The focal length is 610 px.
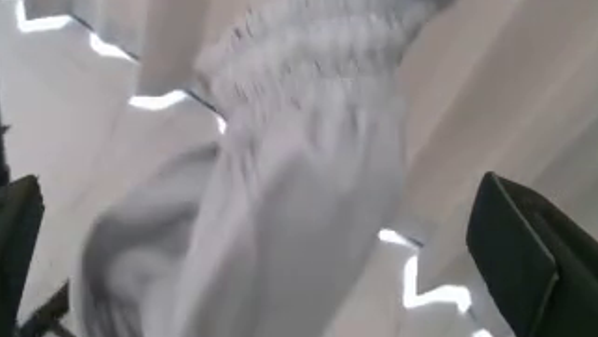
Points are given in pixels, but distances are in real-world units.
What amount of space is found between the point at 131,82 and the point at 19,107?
287 mm

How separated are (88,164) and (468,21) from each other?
2.737ft

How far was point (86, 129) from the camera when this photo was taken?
54.47 inches

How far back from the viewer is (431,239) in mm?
1356

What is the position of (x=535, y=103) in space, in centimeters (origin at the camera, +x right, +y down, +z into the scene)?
(39.0, -10.7, 108.4)

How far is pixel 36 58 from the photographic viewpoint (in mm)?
1467

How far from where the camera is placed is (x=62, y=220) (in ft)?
4.005

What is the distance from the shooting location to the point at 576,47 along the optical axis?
0.996 meters

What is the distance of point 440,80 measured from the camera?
114.1 centimetres

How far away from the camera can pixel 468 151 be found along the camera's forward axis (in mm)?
1202

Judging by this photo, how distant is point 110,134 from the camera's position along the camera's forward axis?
1.399 meters

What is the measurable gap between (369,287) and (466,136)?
396 mm

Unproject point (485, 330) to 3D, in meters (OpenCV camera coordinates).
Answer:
(0.408, 0.362, 1.386)

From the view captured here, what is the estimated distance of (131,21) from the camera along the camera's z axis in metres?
1.468

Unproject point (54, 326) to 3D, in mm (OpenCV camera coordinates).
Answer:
(-464, 300, 1074)
